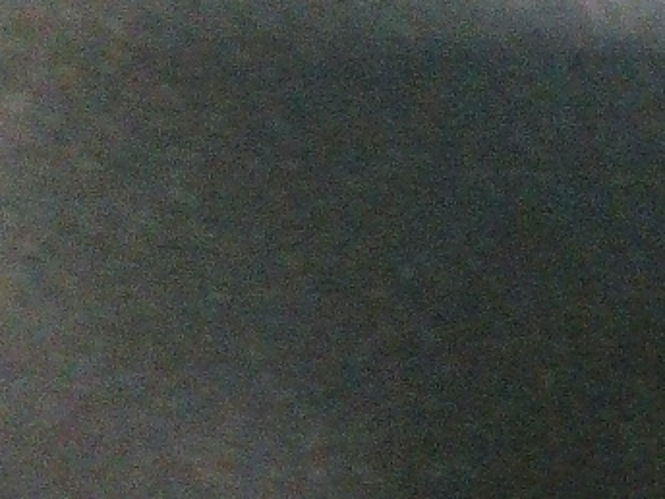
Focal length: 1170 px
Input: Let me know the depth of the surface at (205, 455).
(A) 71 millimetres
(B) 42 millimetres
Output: A
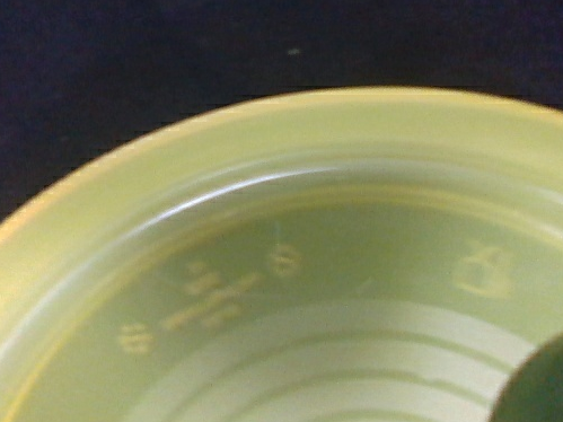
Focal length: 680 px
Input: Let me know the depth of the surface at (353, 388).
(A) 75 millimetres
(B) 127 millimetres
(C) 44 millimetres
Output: B
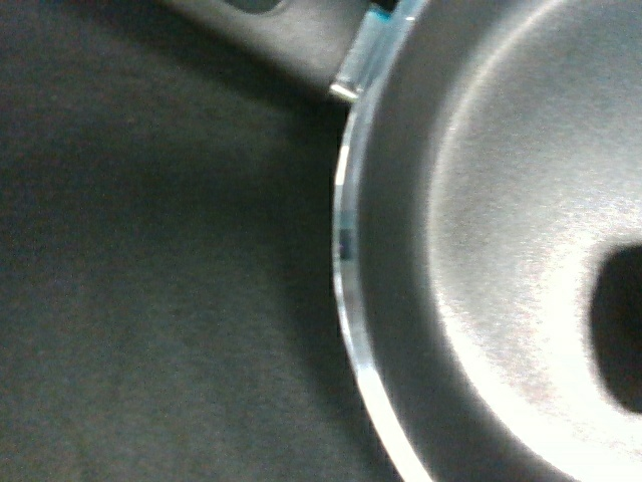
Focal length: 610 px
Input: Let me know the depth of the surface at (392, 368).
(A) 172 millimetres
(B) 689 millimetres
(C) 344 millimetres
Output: A
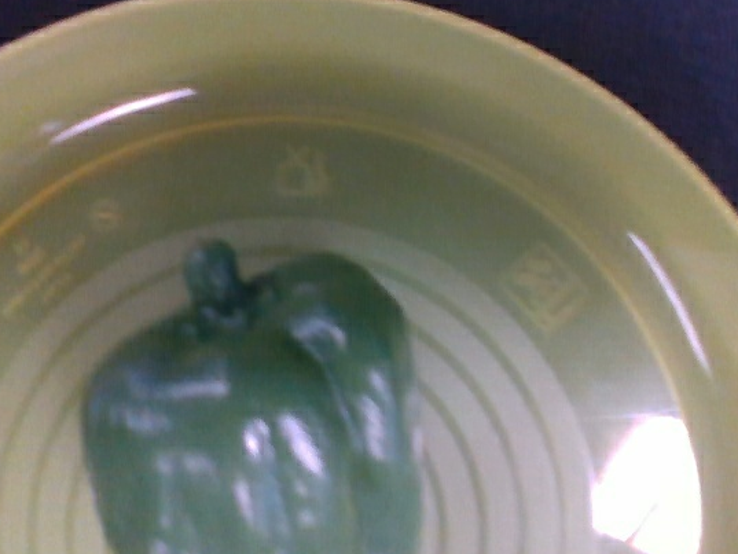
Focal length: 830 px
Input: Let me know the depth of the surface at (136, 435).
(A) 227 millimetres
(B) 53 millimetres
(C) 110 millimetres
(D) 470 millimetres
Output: C
